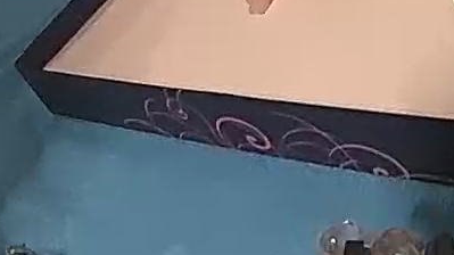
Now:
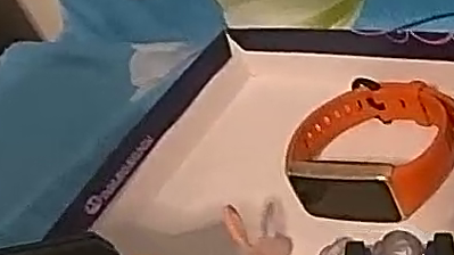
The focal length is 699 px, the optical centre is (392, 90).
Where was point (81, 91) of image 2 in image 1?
out of view
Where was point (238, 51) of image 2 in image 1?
out of view
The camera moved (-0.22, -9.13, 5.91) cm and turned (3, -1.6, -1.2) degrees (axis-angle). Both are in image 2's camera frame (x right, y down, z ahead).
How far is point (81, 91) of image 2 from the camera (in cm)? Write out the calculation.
Same point in image 1: out of view, so can't triangulate
Depth ≈ 41.5 cm
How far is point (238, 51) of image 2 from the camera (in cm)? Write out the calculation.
Same point in image 1: out of view, so can't triangulate
Depth ≈ 34.6 cm
